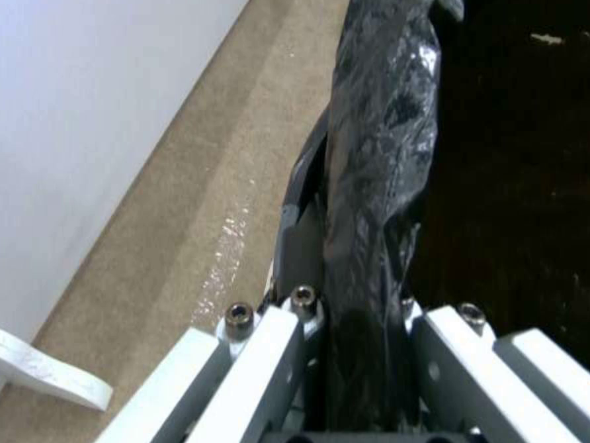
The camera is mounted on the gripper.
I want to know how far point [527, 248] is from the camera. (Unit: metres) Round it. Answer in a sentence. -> Point [527, 248] has a depth from the camera of 0.20 m.
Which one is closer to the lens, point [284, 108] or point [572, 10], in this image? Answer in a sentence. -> Checking point [284, 108] against point [572, 10], the one with less depth is point [572, 10].
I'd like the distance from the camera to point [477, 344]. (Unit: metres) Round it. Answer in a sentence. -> Looking through the camera, point [477, 344] is about 0.07 m away.
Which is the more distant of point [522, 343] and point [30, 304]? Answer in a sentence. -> Comparing point [30, 304] and point [522, 343], the more distant object is point [30, 304].
